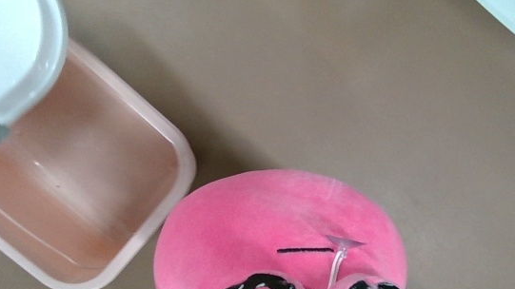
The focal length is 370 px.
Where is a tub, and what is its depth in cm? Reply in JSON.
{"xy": [78, 197], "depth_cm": 54.5}
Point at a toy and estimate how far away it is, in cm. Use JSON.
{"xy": [267, 236], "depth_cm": 21.1}
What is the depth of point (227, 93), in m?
0.541
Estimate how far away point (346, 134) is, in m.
0.547
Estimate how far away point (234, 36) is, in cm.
53.4
